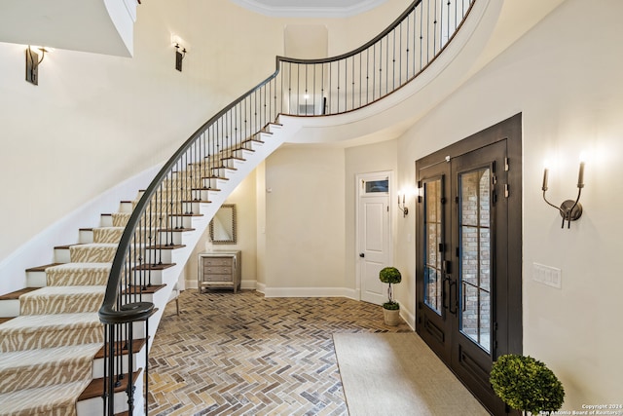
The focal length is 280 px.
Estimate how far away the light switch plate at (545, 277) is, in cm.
182.6
